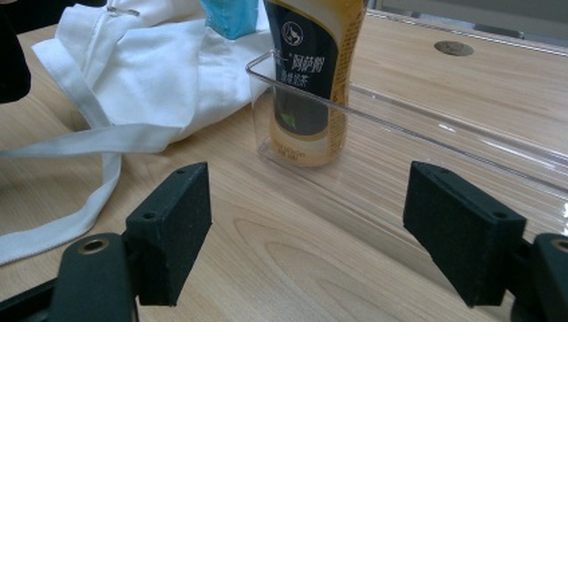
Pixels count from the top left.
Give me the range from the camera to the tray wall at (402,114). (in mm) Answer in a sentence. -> The camera is 287 mm from the tray wall at (402,114).
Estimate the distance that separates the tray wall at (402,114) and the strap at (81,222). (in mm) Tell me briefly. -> Straight line: 284 mm.
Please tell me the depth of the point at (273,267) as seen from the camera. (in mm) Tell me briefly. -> Around 175 mm.
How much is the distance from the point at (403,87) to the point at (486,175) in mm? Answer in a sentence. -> That's roughly 215 mm.
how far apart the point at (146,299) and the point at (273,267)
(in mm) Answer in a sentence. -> It comes to 111 mm.
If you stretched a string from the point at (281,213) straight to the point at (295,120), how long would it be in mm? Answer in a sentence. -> They're about 65 mm apart.
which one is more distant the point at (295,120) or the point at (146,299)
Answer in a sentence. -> The point at (295,120) lies farther out.
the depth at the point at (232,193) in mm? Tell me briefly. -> Roughly 217 mm.
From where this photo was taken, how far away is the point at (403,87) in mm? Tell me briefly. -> 322 mm or so.
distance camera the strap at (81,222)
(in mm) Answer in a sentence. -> The depth is 197 mm.
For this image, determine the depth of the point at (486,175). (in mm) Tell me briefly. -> Roughly 130 mm.
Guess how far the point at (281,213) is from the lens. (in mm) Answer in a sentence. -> It's 203 mm away.
